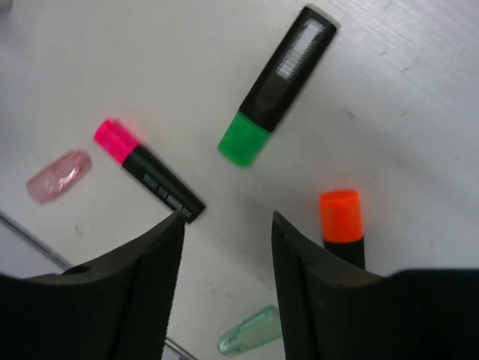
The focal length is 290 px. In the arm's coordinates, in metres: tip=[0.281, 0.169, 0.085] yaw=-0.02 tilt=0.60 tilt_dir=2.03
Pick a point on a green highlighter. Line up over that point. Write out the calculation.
Green highlighter: at (288, 69)
Spot straight below the gripper: (262, 172)
Gap right in the picture ~ 0.017 m
Gap up in the picture ~ 0.070 m
Picture right, in the arm's axes = (cos(yaw), sin(yaw)) = (cos(-0.02), sin(-0.02)) = (1.000, -0.020)
Picture up, in the arm's axes = (-sin(yaw), cos(yaw)) = (0.020, 1.000)
Move = gap right * picture right + gap up * picture up = 0.017 * (1.000, -0.020) + 0.070 * (0.020, 1.000) = (0.018, 0.070) m
Target = tip + move = (0.281, 0.169) + (0.018, 0.070) = (0.299, 0.239) m
Length of the move = sqrt(0.018**2 + 0.070**2) = 0.072 m
Lined up to begin with (within 0.02 m)? 0.072 >= 0.02, so no
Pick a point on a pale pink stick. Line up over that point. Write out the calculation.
Pale pink stick: at (57, 178)
Spot straight below the gripper: (262, 172)
Gap right in the picture ~ -0.192 m
Gap up in the picture ~ -0.023 m
Picture right, in the arm's axes = (cos(yaw), sin(yaw)) = (cos(-0.02), sin(-0.02)) = (1.000, -0.020)
Picture up, in the arm's axes = (-sin(yaw), cos(yaw)) = (0.020, 1.000)
Move = gap right * picture right + gap up * picture up = -0.192 * (1.000, -0.020) + (-0.023) * (0.020, 1.000) = (-0.192, -0.019) m
Target = tip + move = (0.281, 0.169) + (-0.192, -0.019) = (0.089, 0.150) m
Length of the move = sqrt((-0.192)**2 + (-0.019)**2) = 0.193 m
Lined up to begin with (within 0.02 m)? 0.193 >= 0.02, so no
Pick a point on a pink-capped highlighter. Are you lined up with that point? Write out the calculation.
Pink-capped highlighter: at (114, 138)
Spot straight below the gripper: (262, 172)
Gap right in the picture ~ -0.116 m
Gap up in the picture ~ 0.020 m
Picture right, in the arm's axes = (cos(yaw), sin(yaw)) = (cos(-0.02), sin(-0.02)) = (1.000, -0.020)
Picture up, in the arm's axes = (-sin(yaw), cos(yaw)) = (0.020, 1.000)
Move = gap right * picture right + gap up * picture up = -0.116 * (1.000, -0.020) + 0.020 * (0.020, 1.000) = (-0.116, 0.022) m
Target = tip + move = (0.281, 0.169) + (-0.116, 0.022) = (0.165, 0.191) m
Length of the move = sqrt((-0.116)**2 + 0.022**2) = 0.118 m
Lined up (within 0.02 m)? 0.118 >= 0.02, so no
